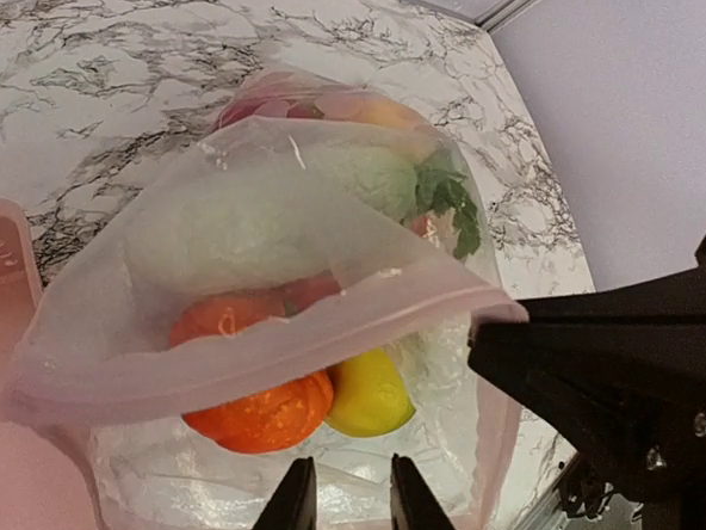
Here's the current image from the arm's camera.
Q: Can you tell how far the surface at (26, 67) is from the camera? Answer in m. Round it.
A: 0.22 m.
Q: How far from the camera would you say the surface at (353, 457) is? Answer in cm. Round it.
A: 29 cm.
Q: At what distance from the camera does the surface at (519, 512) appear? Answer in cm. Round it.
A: 38 cm.
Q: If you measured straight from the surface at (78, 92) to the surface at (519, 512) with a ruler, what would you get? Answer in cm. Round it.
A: 60 cm.
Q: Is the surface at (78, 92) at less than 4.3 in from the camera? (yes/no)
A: No.
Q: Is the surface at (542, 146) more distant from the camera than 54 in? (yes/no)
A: No.
